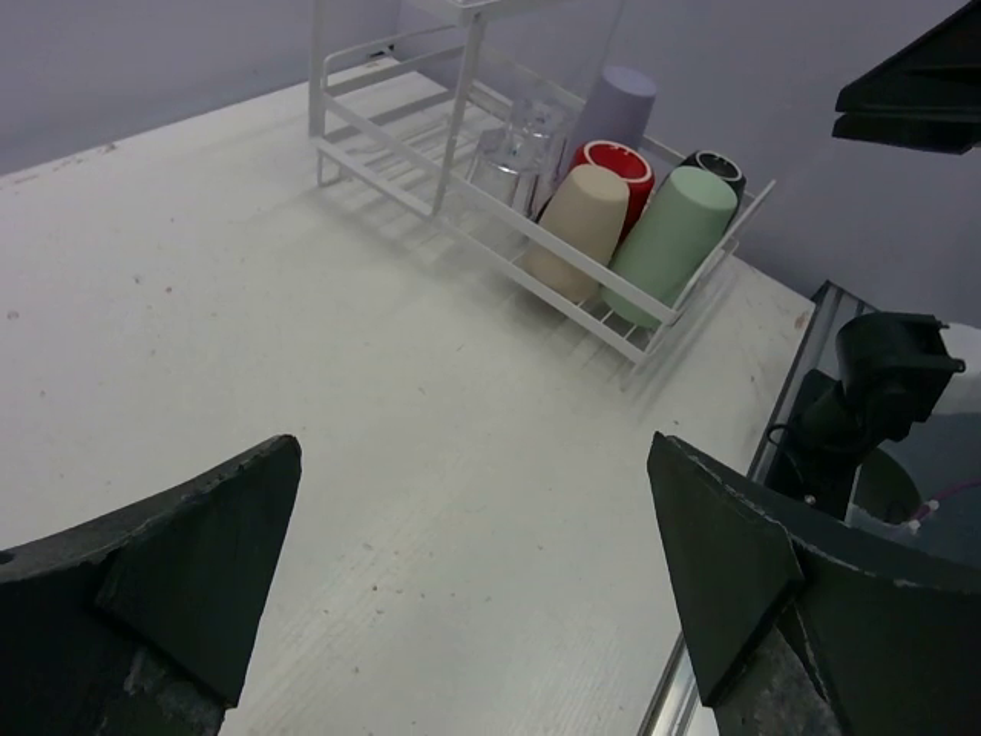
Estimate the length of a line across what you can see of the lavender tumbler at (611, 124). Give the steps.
Real span: about 6.7 cm
Edge pixels: (582, 114), (642, 136)
Span in pixels = sqrt((642 - 582)^2 + (136 - 114)^2) = 64 px
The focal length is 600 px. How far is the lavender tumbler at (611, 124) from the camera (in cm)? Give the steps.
Depth = focal length * real span / span in pixels = 600 * 6.7 / 64 = 62.8 cm
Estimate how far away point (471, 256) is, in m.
0.636
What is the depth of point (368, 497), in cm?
43.3
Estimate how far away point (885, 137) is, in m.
0.421
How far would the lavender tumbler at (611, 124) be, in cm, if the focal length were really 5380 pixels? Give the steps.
Depth = focal length * real span / span in pixels = 5380 * 6.7 / 64 = 563.2 cm
